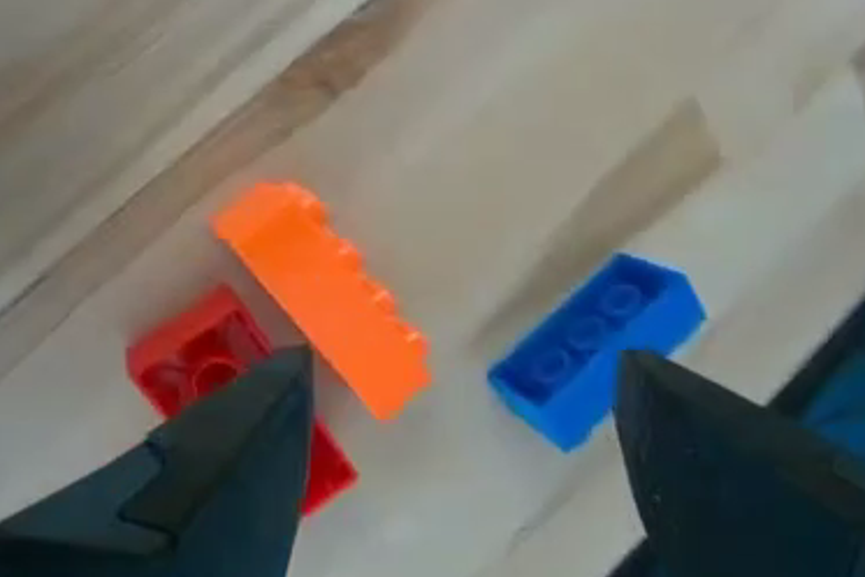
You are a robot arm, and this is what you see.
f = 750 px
### On which side of the gripper does the orange block at x=328, y=297 appear in the picture, right or left?
Left.

### Is the red block at x=214, y=362 inside the sphere of radius 13 cm centered on the gripper fingertips?
Yes.

### Will the fingertips stop short of the orange block at x=328, y=297 if the gripper is pushed forward 15 cm?
No.

